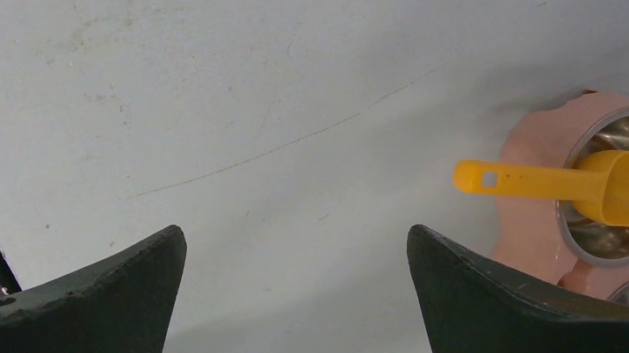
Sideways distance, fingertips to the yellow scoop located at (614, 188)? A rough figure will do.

right 250 millimetres

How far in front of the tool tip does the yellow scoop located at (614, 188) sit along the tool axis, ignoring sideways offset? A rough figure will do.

103 millimetres

